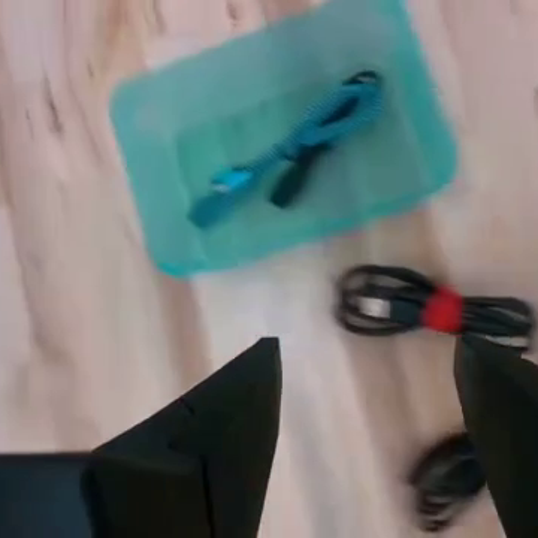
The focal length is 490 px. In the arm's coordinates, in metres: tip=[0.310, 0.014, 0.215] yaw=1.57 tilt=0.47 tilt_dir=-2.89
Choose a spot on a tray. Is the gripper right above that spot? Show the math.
Tray: at (163, 245)
Where the gripper would land: (382, 335)
Error right in the image ≈ -0.156 m
Error up in the image ≈ 0.065 m
Image right, in the arm's axes = (cos(yaw), sin(yaw)) = (cos(1.57), sin(1.57)) = (0.001, 1.000)
Image up, in the arm's axes = (-sin(yaw), cos(yaw)) = (-1.000, 0.001)
Move = error right × image right + error up × image up = -0.156 × (0.001, 1.000) + 0.065 × (-1.000, 0.001) = (-0.065, -0.156) m
Target = tip + move = (0.310, 0.014) + (-0.065, -0.156) = (0.245, -0.142) m
Length of the move = √((-0.065)² + (-0.156)²) = 0.169 m
Lined up (within 0.02 m)? 0.169 ≥ 0.02, so no
